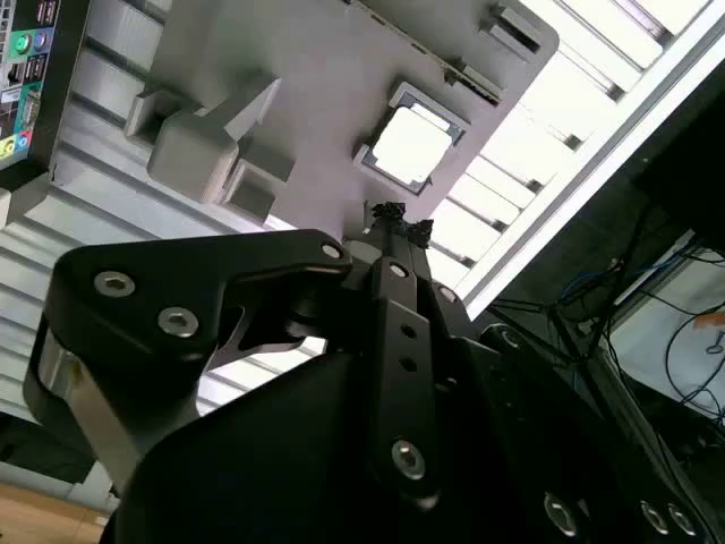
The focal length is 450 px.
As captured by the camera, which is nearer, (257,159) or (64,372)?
(64,372)

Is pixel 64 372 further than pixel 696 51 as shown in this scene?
No

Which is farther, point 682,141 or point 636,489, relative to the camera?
point 682,141

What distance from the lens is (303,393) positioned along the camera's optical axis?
2.97 inches

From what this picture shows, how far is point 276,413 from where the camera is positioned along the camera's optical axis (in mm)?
70

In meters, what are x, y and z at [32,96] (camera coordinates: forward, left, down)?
(0.280, 0.207, -0.109)

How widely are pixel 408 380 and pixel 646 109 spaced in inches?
12.77

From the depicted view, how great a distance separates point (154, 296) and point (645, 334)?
1.528 meters

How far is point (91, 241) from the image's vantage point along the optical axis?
0.370m

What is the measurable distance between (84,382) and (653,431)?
4.427 feet

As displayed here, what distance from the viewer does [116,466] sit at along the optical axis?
0.066 m

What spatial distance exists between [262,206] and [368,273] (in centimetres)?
21.5

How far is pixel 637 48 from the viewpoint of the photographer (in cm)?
28.8

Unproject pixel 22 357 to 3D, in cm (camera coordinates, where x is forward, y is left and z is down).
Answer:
(44.0, 33.5, 8.7)

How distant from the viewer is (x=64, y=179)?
341 millimetres

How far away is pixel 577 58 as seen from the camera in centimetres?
29.1

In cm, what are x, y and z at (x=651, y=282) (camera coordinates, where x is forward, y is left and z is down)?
(121.7, -79.7, 3.5)

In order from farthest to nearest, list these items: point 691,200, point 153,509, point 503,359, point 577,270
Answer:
point 577,270 → point 691,200 → point 503,359 → point 153,509

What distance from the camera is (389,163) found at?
0.310m

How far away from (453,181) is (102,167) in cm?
26.3

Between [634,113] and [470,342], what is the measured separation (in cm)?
29.5

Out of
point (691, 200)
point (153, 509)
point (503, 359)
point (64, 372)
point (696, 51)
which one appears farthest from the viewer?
point (691, 200)

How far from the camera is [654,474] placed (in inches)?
3.49
